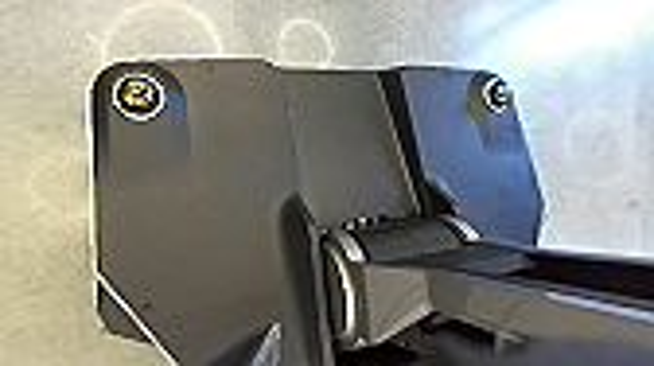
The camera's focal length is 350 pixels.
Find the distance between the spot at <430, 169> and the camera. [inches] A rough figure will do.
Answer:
Close to 21in.
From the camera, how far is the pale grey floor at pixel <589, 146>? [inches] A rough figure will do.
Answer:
The depth is 44in.
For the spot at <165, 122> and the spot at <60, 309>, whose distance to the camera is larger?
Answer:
The spot at <60, 309>, I'd say.
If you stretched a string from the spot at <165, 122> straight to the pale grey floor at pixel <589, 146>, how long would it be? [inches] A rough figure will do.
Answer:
Close to 49in.
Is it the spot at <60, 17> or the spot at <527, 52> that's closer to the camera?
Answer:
It's the spot at <60, 17>.
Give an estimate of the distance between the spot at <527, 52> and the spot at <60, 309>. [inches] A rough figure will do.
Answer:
Just about 52in.
